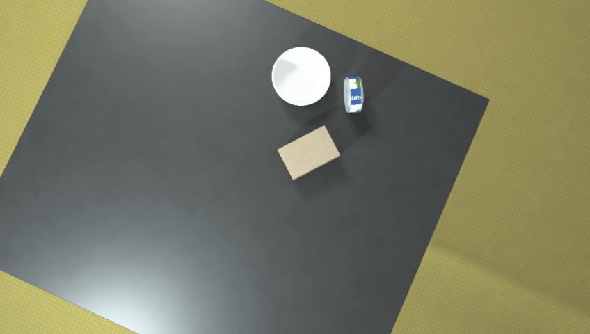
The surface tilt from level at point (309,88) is 1°.
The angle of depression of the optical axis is 86°.
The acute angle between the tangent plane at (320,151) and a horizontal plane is 0°.
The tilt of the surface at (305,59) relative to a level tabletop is 40°.
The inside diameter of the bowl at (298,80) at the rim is 13.5 centimeters.
